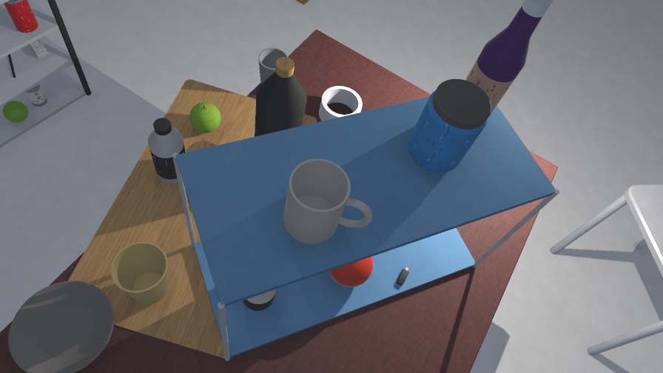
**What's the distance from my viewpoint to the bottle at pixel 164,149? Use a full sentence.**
The range from the camera to the bottle at pixel 164,149 is 88.4 centimeters.

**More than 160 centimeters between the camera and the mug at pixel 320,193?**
No

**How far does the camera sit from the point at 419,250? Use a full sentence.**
In this image, the depth of the point at 419,250 is roughly 97.9 centimeters.

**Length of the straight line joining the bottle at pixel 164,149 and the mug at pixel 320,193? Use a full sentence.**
The Euclidean distance from the bottle at pixel 164,149 to the mug at pixel 320,193 measures 38.2 centimeters.

